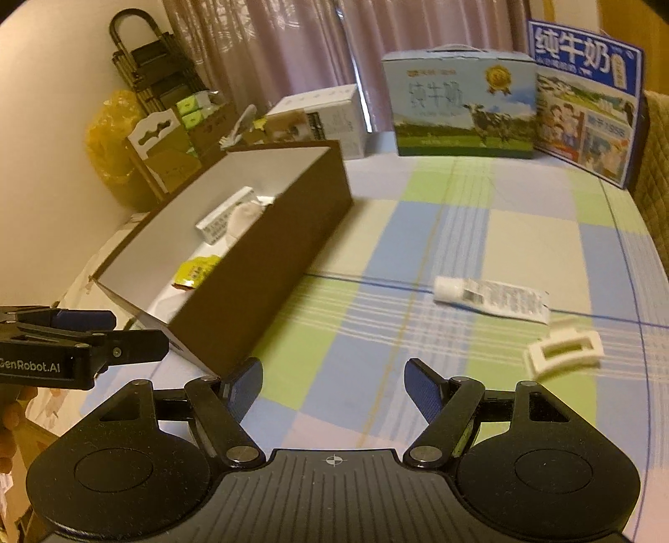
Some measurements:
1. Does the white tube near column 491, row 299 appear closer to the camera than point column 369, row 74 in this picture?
Yes
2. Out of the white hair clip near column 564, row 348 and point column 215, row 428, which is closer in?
That would be point column 215, row 428.
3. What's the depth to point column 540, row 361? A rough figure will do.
Somewhere near 23 centimetres.
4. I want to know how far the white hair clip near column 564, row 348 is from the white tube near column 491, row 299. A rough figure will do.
Straight line: 10 centimetres.
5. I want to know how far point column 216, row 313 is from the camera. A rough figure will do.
Its depth is about 29 centimetres.
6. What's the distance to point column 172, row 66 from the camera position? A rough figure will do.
Close to 132 centimetres.
